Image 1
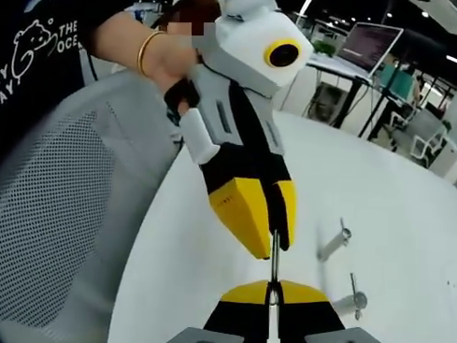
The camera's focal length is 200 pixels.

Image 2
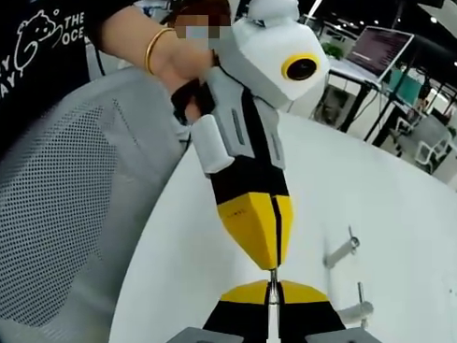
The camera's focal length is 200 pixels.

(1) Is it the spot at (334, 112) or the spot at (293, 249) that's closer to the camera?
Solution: The spot at (293, 249)
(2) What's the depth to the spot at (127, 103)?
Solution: Approximately 25 cm
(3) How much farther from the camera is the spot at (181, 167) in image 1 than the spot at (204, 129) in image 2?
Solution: 21 cm
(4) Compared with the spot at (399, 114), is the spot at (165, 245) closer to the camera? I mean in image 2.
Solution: Yes
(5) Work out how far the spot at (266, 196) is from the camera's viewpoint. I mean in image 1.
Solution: Approximately 13 cm
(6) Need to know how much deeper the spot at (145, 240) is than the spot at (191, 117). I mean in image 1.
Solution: Approximately 11 cm
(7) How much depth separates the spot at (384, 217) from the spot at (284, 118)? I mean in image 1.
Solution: Approximately 21 cm
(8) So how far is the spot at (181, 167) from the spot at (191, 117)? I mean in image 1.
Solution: Approximately 21 cm
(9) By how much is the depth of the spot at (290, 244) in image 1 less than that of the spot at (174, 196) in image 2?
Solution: 14 cm
